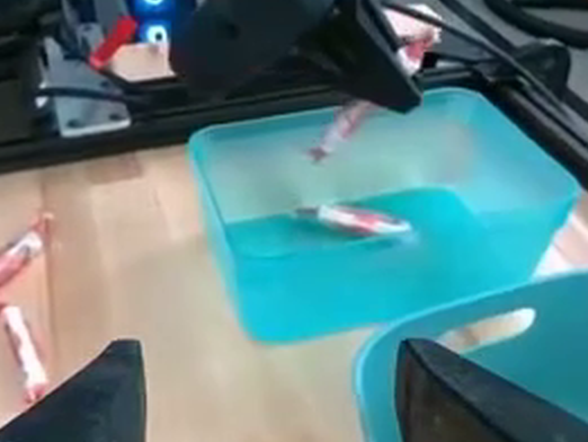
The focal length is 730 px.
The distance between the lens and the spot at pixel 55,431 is 2.8 inches.
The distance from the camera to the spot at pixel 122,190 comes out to 19.5 inches.
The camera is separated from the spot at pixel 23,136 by 19.8 inches.
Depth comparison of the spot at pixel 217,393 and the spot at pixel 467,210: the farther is the spot at pixel 467,210.
